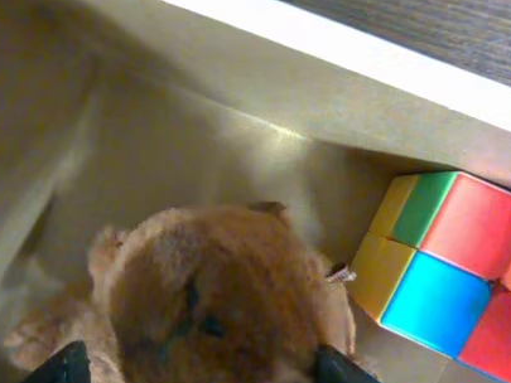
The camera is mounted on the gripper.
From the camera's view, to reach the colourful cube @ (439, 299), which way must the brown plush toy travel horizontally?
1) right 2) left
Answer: 1
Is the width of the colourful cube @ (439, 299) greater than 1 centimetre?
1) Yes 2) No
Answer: 1
